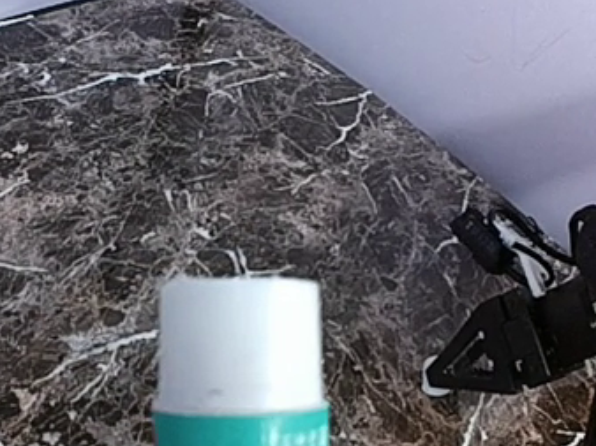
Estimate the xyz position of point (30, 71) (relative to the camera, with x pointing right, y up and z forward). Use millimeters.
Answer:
(-247, 148, 522)

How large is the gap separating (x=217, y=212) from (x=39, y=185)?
0.477 feet

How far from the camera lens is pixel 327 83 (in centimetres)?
73.7

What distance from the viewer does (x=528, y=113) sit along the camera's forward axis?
29.52 inches

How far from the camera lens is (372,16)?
80.8 centimetres

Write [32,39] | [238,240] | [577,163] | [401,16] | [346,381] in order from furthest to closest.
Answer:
[401,16] → [577,163] → [32,39] → [238,240] → [346,381]

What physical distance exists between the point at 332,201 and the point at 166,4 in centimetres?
35.5

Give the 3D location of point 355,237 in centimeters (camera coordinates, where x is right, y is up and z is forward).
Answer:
(5.2, -1.3, 55.1)

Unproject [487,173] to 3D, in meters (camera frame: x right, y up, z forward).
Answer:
(0.262, 0.071, 0.813)

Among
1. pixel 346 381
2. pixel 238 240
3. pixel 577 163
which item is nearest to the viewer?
pixel 346 381

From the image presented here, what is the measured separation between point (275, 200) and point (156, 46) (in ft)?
0.792

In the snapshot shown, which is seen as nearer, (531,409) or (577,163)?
(531,409)

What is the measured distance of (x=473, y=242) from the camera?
0.443m

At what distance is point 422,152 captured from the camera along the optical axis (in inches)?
28.39

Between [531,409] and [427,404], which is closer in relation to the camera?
[427,404]

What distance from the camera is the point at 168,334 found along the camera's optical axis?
0.246ft

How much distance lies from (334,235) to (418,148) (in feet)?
0.780

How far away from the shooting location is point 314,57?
0.780m

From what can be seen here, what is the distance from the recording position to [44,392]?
32.5 centimetres

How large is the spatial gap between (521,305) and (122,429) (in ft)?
0.874

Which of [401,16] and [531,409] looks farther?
[401,16]

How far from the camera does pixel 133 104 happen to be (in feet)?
1.795

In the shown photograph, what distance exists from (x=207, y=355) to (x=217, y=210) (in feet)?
1.406
